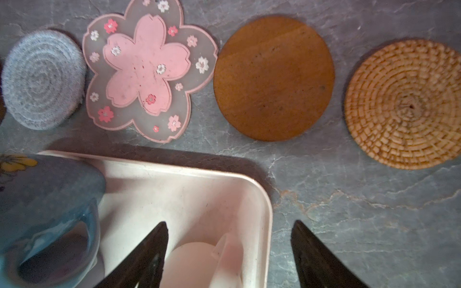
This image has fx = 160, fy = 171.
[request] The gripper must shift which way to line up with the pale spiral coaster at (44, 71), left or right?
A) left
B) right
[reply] A
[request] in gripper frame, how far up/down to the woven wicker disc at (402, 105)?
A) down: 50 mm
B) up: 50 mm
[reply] B
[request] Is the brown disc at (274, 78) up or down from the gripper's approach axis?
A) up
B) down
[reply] A
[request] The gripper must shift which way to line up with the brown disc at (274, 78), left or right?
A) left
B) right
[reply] B
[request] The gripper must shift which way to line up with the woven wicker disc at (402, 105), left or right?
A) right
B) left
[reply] A
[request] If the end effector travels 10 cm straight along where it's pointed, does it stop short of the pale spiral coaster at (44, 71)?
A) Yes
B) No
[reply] A
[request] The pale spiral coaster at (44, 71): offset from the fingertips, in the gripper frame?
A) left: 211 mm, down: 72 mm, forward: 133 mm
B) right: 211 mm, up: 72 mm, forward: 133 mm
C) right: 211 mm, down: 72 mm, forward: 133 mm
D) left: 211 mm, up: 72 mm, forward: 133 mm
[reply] D
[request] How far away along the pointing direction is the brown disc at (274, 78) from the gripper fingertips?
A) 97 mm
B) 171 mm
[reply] A
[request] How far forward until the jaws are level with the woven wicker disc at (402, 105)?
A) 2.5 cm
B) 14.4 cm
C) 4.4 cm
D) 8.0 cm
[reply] D
